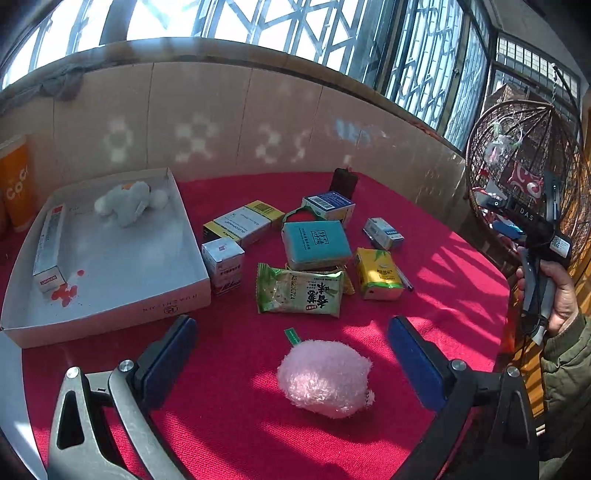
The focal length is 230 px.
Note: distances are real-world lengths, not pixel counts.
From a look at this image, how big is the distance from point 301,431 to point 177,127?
0.486 m

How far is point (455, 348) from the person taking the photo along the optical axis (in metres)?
0.222

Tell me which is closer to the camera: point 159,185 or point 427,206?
point 159,185

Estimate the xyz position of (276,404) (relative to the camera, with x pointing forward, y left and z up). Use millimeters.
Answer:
(154, 13, -125)

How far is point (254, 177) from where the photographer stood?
500 millimetres

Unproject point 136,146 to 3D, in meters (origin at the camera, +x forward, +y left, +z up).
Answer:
(0.317, 0.290, 0.193)

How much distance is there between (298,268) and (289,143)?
39.8 cm

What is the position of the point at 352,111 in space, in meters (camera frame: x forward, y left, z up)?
(0.558, -0.173, 0.405)

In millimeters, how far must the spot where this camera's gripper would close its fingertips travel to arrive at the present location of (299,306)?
99

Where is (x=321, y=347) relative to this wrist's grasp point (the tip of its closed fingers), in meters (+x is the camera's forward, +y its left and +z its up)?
(0.006, -0.019, -0.028)

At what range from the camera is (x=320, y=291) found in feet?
0.759

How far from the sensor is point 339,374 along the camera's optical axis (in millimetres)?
121

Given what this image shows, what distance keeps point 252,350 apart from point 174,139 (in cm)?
39.6

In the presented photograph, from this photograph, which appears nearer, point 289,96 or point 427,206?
point 289,96

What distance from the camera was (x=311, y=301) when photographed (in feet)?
0.750

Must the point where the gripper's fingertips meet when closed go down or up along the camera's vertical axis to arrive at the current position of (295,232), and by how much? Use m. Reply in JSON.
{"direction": "up", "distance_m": 0.054}

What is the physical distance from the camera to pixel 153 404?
56 mm

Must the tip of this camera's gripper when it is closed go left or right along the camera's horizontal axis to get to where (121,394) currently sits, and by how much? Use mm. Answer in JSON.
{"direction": "left", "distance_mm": 54}

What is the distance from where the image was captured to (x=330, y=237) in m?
0.261

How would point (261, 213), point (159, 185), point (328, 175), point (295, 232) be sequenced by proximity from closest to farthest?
1. point (295, 232)
2. point (261, 213)
3. point (159, 185)
4. point (328, 175)

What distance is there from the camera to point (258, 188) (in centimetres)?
45.4

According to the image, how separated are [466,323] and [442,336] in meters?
0.071

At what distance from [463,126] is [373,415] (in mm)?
2270

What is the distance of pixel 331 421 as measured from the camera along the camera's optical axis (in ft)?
0.485

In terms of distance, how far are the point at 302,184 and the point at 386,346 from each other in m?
0.410

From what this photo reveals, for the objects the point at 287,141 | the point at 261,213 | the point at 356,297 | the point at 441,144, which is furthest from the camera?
the point at 441,144

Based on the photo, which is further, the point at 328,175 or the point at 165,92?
the point at 328,175
